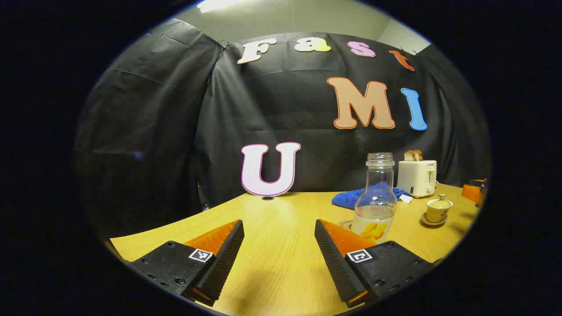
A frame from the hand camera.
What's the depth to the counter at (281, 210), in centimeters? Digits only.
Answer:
52.0
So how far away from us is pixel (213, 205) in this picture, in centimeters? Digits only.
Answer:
85.8
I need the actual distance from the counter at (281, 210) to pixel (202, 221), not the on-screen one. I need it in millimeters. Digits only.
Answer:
300
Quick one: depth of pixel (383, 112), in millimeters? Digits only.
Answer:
637
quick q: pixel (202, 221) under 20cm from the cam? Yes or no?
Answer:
no
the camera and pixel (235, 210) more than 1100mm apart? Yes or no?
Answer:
no
